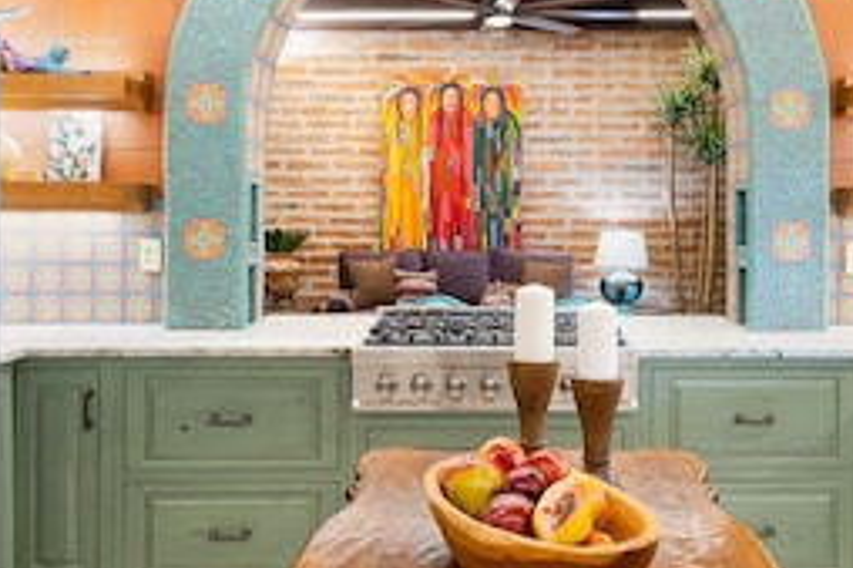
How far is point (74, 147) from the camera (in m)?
3.80
